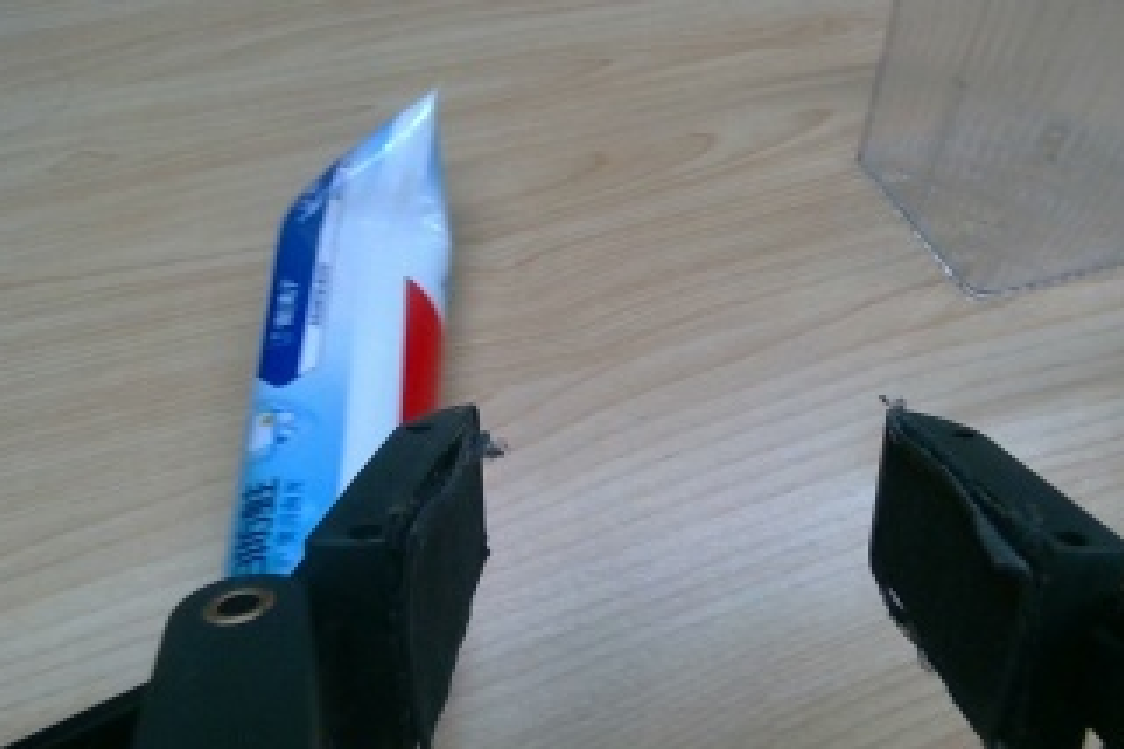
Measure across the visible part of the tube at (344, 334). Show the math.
Physical size ≈ 4.0 cm
Opposite edges: (268, 323), (438, 348)
Size in the image = √((438 − 268)² + (348 − 323)²) = 172 px
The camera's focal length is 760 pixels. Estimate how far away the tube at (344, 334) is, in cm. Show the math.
Depth = focal length × physical size / size in the image = 760 × 4.0 / 172 = 17.7 cm
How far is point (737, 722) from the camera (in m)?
0.159
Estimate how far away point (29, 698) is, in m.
0.160
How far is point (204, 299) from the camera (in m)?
0.230
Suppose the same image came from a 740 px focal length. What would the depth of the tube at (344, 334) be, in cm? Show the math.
Depth = focal length × physical size / size in the image = 740 × 4.0 / 172 = 17.2 cm
